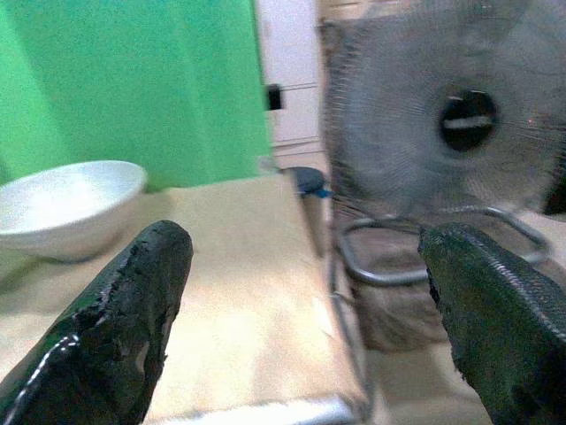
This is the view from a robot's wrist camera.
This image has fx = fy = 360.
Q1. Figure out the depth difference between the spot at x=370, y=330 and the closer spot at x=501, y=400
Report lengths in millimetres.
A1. ~630 mm

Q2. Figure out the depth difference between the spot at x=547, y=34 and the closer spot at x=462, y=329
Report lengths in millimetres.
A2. ~440 mm

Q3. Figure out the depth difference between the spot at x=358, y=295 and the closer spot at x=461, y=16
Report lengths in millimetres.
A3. ~172 mm

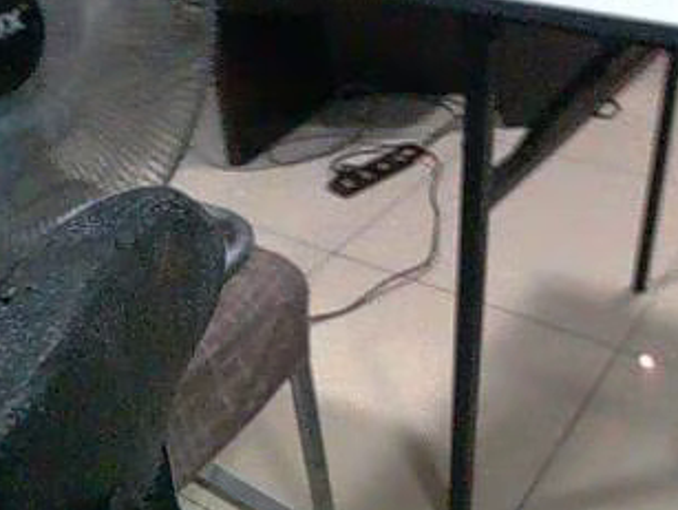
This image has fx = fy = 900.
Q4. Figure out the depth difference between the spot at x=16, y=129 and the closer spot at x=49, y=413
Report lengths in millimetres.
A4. ~555 mm

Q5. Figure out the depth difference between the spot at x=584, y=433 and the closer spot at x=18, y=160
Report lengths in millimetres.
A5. ~445 mm

